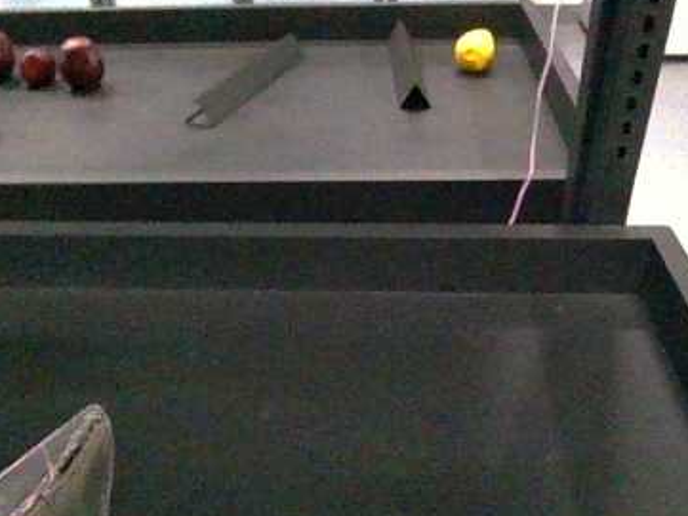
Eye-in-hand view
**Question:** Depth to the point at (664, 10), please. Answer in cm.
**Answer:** 66.9 centimeters.

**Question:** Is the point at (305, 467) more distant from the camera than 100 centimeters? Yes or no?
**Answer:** No.

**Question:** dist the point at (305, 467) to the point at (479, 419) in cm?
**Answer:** 15.6 centimeters.

